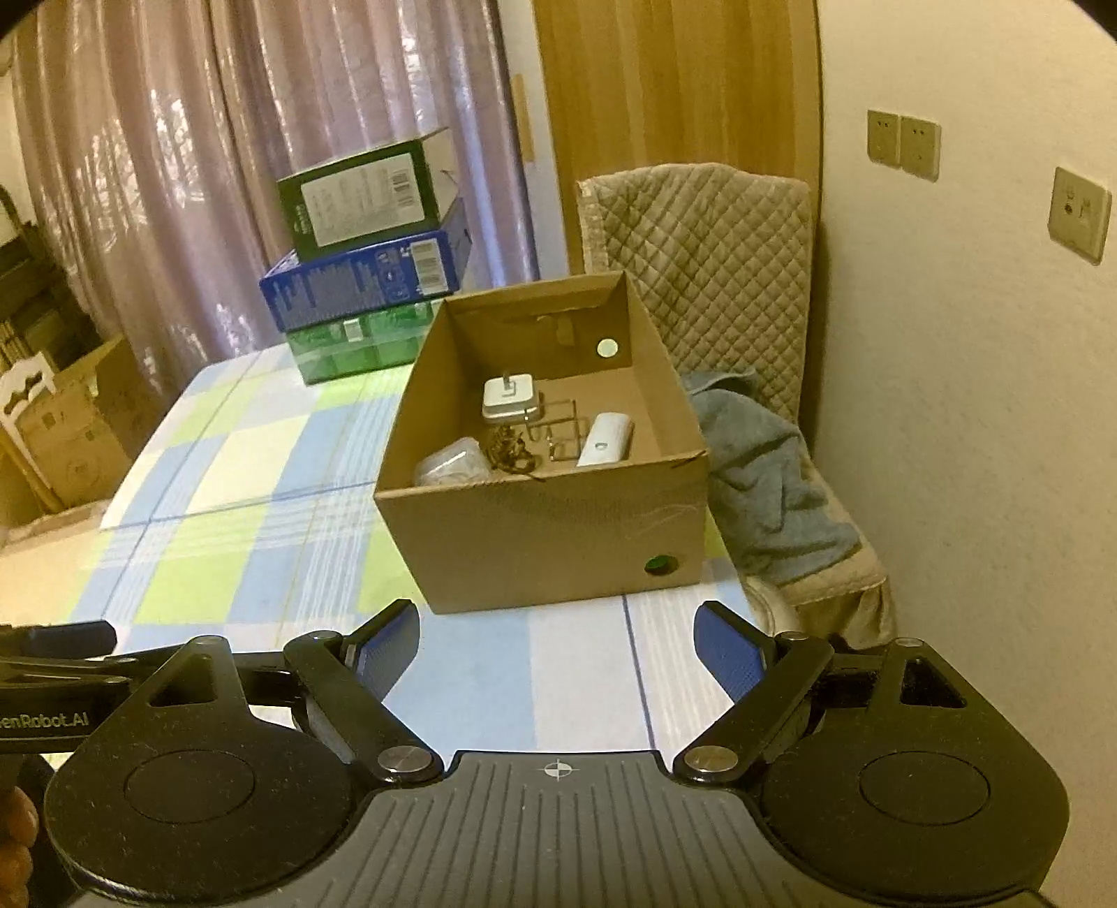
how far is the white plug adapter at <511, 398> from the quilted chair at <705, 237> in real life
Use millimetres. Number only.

489

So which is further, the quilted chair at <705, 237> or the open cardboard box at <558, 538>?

quilted chair

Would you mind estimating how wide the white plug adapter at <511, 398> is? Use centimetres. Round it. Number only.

6

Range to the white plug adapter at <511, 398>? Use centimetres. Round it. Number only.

57

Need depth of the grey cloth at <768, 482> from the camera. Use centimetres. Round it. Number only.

81

